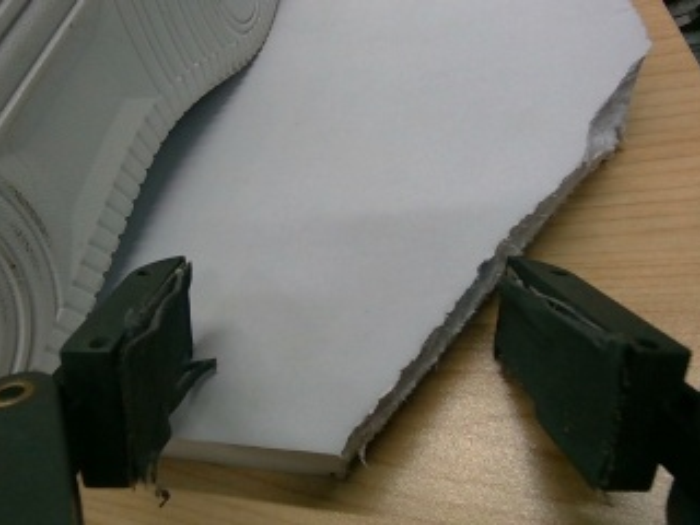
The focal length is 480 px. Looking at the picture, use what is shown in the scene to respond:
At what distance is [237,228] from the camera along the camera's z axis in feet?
0.416

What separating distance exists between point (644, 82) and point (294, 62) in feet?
0.367

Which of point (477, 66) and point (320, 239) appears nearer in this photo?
point (320, 239)

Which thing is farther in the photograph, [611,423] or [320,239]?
[320,239]

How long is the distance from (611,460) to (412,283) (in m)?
0.049

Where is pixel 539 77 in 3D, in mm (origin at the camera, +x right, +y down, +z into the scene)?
(50, -50, 133)

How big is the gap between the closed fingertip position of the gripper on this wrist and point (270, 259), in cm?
2.0

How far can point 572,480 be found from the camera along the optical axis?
0.093 meters

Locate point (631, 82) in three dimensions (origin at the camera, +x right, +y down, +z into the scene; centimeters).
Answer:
(7.1, -4.6, 12.8)

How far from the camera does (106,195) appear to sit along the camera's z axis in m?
0.113

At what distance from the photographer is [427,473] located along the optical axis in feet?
0.325

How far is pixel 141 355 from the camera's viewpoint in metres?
0.068

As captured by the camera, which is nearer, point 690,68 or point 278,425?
point 278,425

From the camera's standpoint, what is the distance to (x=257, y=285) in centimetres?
11.4

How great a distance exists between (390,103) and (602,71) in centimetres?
5.5

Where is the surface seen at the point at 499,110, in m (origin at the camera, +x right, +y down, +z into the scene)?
(0.039, -0.040, 0.129)

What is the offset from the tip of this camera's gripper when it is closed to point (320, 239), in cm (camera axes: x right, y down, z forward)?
(-0.5, -1.2, 0.5)

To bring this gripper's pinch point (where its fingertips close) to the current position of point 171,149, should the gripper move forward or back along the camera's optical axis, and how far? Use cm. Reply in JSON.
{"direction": "forward", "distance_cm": 4.5}

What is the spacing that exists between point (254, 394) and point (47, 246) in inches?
2.19

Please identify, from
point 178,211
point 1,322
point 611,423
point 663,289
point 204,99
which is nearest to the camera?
point 611,423

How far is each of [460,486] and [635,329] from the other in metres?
0.049

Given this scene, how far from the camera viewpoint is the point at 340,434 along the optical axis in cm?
8.8

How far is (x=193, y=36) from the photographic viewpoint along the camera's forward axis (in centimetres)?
14.1

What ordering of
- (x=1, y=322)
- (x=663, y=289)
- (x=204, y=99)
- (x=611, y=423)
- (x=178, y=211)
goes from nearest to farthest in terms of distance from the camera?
(x=611, y=423) < (x=1, y=322) < (x=663, y=289) < (x=178, y=211) < (x=204, y=99)

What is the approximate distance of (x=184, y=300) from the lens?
0.288ft

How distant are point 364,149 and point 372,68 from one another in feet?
0.128

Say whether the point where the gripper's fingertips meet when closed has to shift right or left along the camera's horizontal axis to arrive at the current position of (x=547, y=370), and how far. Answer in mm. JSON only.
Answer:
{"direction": "right", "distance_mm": 33}
